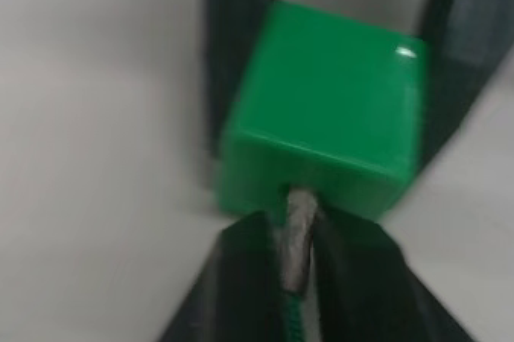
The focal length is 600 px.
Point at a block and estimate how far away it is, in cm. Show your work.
Position in the image: (326, 114)
Edges: (235, 104), (420, 130)
Size in pixels = sqrt((420 - 235)^2 + (130 - 104)^2) = 187 px
True size: about 3.1 cm
Distance from the camera = focal length * true size / size in pixels = 600 * 3.1 / 187 = 9.9 cm
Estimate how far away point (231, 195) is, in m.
0.107
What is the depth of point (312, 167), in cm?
9.6
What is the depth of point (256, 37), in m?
0.105
